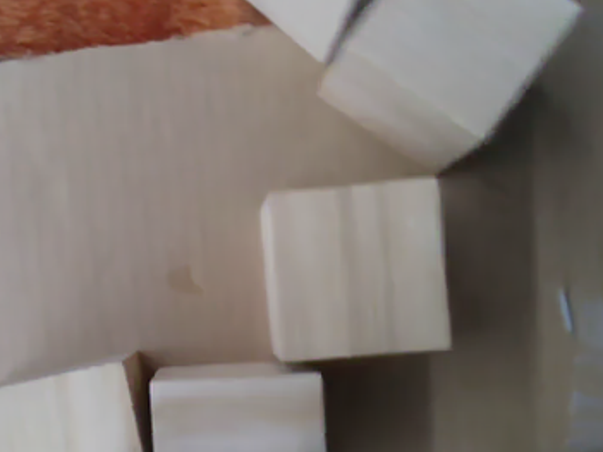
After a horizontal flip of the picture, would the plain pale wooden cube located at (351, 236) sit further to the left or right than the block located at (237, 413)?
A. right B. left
B. left
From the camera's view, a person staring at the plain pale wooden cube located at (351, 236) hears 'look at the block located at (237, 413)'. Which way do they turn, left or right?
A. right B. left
B. left
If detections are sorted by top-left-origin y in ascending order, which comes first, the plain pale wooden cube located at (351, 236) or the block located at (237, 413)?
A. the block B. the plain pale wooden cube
B. the plain pale wooden cube
